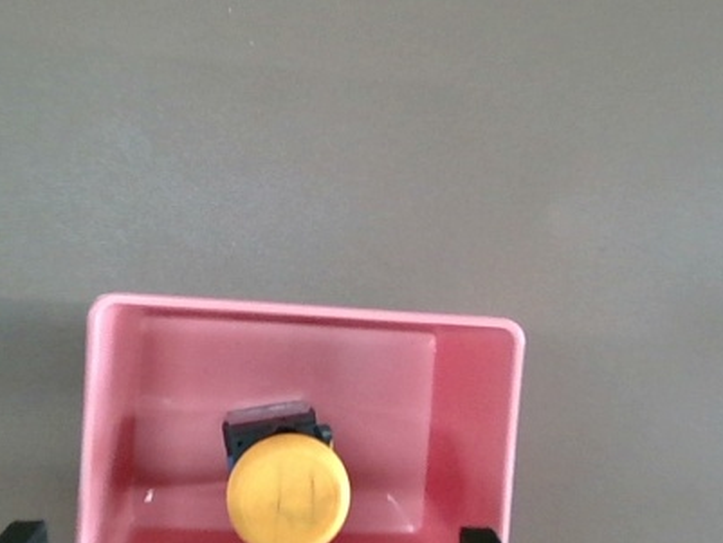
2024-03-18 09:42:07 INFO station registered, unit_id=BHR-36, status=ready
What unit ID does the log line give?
The unit ID in the log line is BHR-36.
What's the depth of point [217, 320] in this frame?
~28.8 centimeters
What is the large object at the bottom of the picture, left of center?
It is a pink plastic bin with an open top.
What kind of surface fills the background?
A plain grey surface
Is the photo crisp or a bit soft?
The photo is a bit soft and grainy, with little fine detail.
